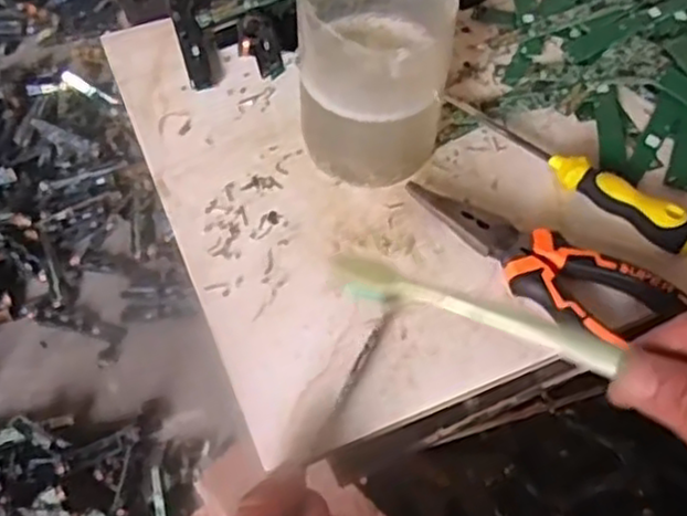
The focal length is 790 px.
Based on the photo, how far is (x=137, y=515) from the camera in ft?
2.435

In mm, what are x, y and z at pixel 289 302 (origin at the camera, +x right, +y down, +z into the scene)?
(-26, 21, 384)

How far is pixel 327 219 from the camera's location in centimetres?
41.1

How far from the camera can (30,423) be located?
2.507ft

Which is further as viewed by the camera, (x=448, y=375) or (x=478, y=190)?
(x=478, y=190)

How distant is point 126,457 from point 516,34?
0.541m

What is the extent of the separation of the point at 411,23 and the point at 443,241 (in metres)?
0.113

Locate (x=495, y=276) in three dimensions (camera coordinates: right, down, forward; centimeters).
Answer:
(7.6, 0.9, 39.6)

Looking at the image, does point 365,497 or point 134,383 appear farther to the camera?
point 134,383

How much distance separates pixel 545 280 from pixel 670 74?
0.167 metres

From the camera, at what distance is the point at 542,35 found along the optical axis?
475 mm

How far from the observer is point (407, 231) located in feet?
1.345

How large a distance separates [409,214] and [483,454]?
1.420 feet

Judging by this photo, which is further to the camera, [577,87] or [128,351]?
[128,351]

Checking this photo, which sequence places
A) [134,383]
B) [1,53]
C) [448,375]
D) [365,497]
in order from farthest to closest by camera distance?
[1,53], [134,383], [365,497], [448,375]

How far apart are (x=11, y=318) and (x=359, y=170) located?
22.93 inches

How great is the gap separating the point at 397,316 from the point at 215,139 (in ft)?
0.473

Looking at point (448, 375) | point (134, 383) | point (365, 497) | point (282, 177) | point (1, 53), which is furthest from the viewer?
point (1, 53)

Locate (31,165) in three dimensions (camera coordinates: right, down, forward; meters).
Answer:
(-0.363, -0.108, 0.924)

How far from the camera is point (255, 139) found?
1.433 feet

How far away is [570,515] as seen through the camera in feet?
2.461

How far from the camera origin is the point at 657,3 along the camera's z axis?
0.482m

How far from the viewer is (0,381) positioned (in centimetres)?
82.2
